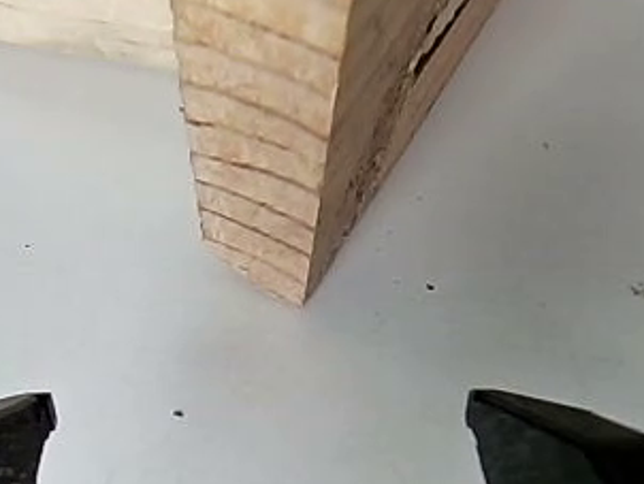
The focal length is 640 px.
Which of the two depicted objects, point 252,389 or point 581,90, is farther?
point 581,90

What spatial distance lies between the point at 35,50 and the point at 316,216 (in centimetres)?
10.4

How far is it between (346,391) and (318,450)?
0.49 inches

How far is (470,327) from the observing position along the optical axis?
0.406 feet

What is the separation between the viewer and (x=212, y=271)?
13.1cm

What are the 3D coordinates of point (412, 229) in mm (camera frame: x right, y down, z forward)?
(18, -2, 137)

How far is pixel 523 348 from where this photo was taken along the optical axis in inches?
4.75

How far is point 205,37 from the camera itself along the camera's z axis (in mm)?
85

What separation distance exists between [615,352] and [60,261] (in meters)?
0.11

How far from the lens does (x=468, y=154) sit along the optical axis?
14.7cm

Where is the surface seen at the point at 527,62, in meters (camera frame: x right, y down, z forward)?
(0.044, -0.038, 0.160)

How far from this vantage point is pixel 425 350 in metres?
0.12

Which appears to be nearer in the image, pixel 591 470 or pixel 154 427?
pixel 591 470

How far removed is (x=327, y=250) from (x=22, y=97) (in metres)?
0.09

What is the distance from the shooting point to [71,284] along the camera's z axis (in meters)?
0.13

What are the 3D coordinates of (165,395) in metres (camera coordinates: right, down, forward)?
(-0.029, 0.028, 0.116)

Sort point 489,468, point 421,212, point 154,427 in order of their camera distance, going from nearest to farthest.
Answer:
point 489,468
point 154,427
point 421,212

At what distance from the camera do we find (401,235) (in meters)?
0.14

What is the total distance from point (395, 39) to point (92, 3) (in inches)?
3.43

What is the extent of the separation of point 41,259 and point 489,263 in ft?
0.30

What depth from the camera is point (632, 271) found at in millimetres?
130

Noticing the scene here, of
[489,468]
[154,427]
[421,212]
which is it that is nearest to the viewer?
[489,468]

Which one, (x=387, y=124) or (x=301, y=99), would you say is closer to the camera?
(x=301, y=99)
